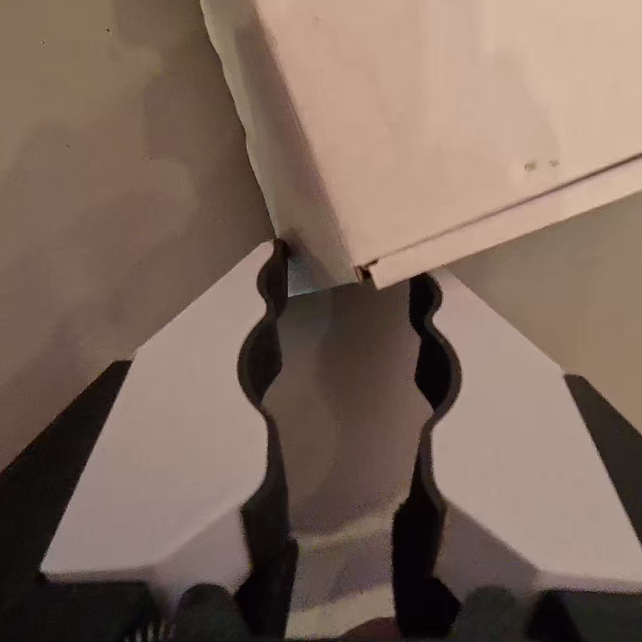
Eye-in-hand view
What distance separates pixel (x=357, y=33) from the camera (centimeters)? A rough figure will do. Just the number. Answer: 10
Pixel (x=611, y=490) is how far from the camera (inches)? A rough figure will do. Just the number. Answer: 3
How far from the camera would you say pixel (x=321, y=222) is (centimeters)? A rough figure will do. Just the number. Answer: 12
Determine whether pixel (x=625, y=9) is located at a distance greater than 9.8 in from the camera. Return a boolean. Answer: false
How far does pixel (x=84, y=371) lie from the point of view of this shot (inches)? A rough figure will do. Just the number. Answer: 7
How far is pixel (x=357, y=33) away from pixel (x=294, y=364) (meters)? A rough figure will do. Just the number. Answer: 0.09
